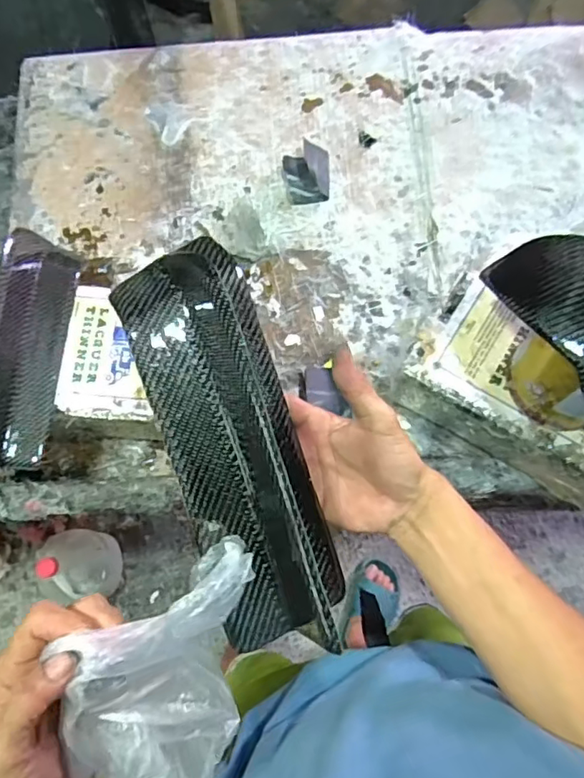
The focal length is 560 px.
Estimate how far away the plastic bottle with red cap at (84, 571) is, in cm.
126.9
